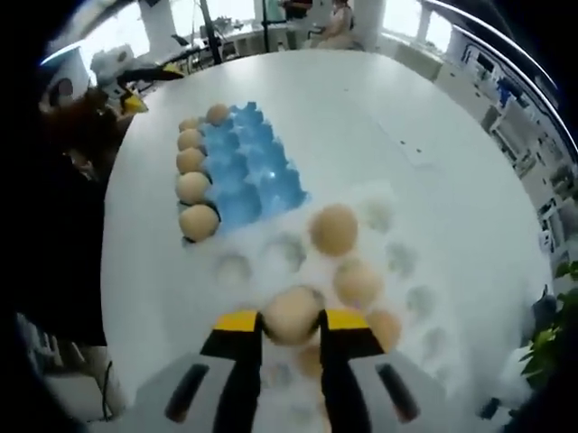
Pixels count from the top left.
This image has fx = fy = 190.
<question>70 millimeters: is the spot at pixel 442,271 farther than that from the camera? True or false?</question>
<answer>true</answer>
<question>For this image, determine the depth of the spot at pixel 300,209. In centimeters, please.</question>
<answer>around 18.6 centimeters</answer>
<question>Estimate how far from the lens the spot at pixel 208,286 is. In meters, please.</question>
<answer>around 0.159 meters</answer>
